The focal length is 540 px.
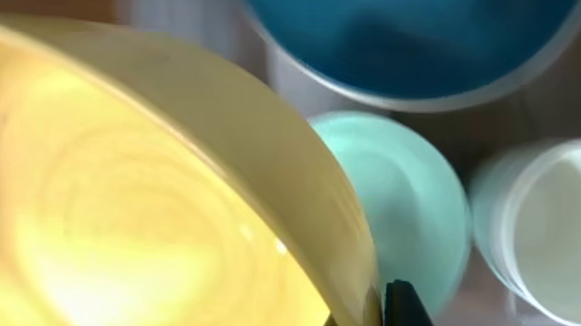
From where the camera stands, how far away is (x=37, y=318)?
15.8 cm

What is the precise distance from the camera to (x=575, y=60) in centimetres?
33.5

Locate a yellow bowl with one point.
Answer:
(100, 218)

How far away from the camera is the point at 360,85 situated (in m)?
0.289

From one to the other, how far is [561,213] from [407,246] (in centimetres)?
10.6

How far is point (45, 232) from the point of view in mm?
151

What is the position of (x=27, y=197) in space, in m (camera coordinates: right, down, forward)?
(-0.065, 0.008, 0.149)

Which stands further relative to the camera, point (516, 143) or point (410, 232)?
point (516, 143)

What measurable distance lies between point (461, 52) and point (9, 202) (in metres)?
0.248

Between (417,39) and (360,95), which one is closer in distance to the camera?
(360,95)

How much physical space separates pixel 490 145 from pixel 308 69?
0.137 meters

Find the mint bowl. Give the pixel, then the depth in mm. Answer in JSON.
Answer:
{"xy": [400, 193], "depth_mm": 308}

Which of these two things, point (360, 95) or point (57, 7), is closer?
point (360, 95)

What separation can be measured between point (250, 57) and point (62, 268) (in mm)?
215

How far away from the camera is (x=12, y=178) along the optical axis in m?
0.149

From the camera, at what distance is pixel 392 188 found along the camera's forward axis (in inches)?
12.16

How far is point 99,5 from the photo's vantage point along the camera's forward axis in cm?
34.9

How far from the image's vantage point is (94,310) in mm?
157

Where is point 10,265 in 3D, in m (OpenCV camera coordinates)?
(-0.071, 0.026, 0.156)
